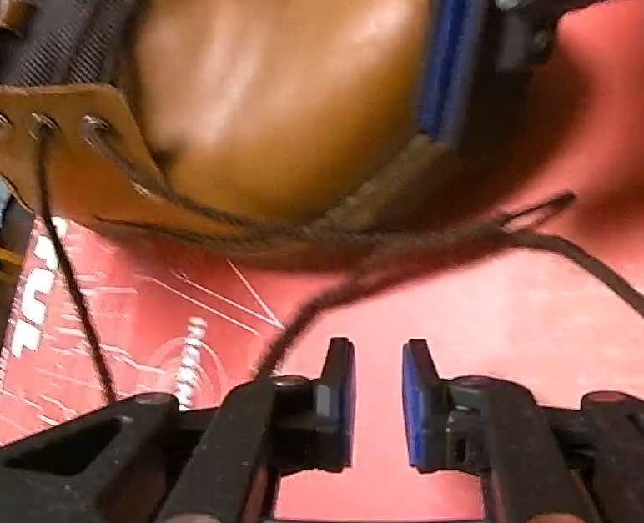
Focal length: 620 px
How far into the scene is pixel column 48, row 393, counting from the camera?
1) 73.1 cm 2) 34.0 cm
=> 2
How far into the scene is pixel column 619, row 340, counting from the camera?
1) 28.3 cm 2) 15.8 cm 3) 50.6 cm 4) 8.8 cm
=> 2
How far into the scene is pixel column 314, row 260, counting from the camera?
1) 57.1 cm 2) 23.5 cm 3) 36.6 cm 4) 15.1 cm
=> 2
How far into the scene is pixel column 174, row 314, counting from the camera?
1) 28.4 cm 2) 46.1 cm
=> 1
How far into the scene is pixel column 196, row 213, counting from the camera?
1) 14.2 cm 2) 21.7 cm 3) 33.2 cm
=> 2
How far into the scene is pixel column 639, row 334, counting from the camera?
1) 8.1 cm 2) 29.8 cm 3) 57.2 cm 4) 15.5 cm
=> 4
